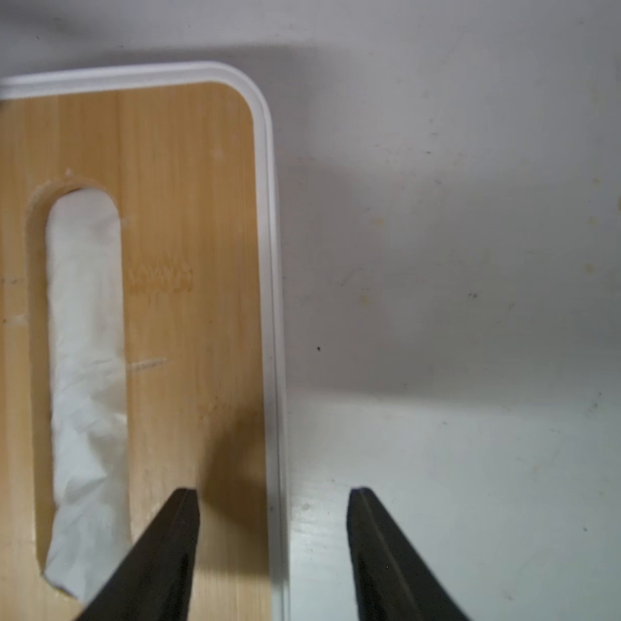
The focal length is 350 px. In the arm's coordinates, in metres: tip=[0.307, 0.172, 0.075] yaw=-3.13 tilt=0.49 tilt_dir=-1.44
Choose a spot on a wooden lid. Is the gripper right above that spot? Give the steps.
Wooden lid: pixel (184, 215)
Going straight down, the gripper lands at: (271, 489)
Error right in the image ≈ -0.027 m
Error up in the image ≈ 0.077 m
Image right, in the arm's axes = (cos(yaw), sin(yaw)) = (cos(-3.13), sin(-3.13)) = (-1.000, -0.012)
Image up, in the arm's axes = (-sin(yaw), cos(yaw)) = (0.012, -1.000)
Move = error right · image right + error up · image up = -0.027 · (-1.000, -0.012) + 0.077 · (0.012, -1.000) = (0.028, -0.077) m
Goal = tip + move = (0.307, 0.172) + (0.028, -0.077) = (0.335, 0.095) m
Distance to move = √(0.028² + (-0.077)²) = 0.082 m
Lined up (within 0.02 m)? 0.082 ≥ 0.02, so no
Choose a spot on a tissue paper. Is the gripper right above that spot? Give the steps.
Tissue paper: pixel (85, 376)
Going straight down, the gripper lands at: (271, 489)
Error right in the image ≈ -0.064 m
Error up in the image ≈ 0.030 m
Image right, in the arm's axes = (cos(yaw), sin(yaw)) = (cos(-3.13), sin(-3.13)) = (-1.000, -0.012)
Image up, in the arm's axes = (-sin(yaw), cos(yaw)) = (0.012, -1.000)
Move = error right · image right + error up · image up = -0.064 · (-1.000, -0.012) + 0.030 · (0.012, -1.000) = (0.064, -0.029) m
Goal = tip + move = (0.307, 0.172) + (0.064, -0.029) = (0.371, 0.143) m
Distance to move = √(0.064² + (-0.029)²) = 0.070 m
Lined up (within 0.02 m)? 0.070 ≥ 0.02, so no
